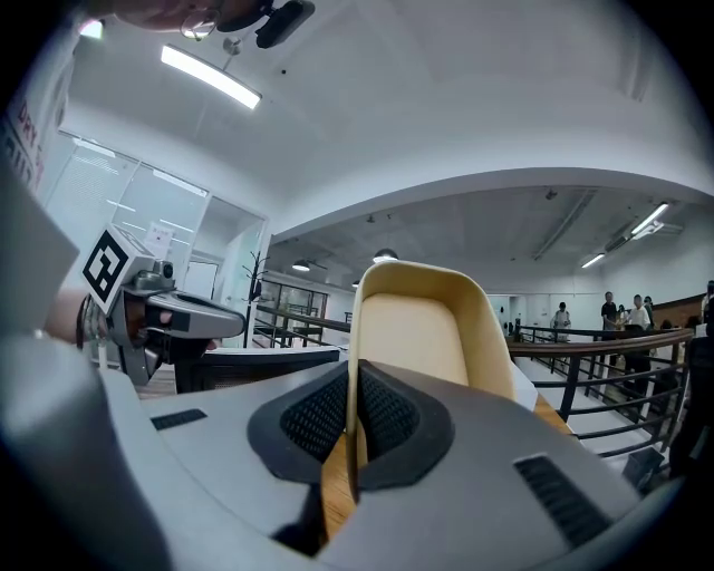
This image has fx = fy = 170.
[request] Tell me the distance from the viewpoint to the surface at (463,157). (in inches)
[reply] roughly 40.0 inches
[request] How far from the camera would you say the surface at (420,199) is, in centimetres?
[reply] roughly 136.2 centimetres
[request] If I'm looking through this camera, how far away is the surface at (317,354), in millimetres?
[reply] roughly 354 millimetres
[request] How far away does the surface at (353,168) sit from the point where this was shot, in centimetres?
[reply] roughly 170.5 centimetres
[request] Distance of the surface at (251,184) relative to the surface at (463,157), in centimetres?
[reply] roughly 278.7 centimetres
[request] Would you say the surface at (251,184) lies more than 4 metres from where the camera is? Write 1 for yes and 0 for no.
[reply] 0
